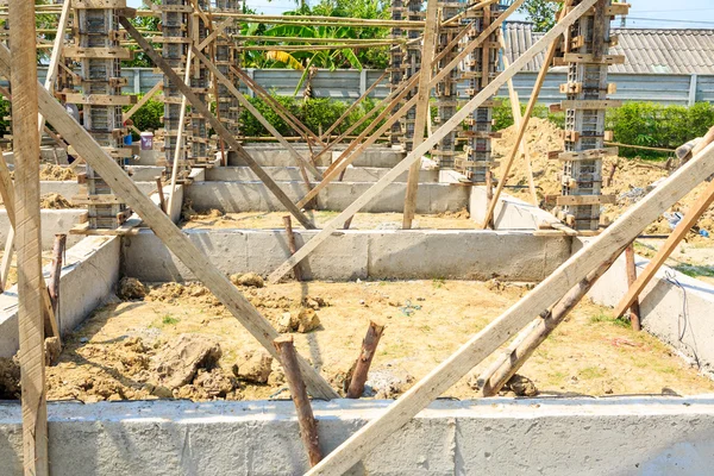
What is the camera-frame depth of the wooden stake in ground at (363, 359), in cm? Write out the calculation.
Edge pixels: (376, 323), (351, 398)
Physical size across the view: about 37.7 cm
Apparent size = sqrt((376 - 351)^2 + (398 - 323)^2) = 79 px
Focal length: about 730 px
Depth = focal length * physical size / apparent size = 730 * 37.7 / 79 = 348.4 cm
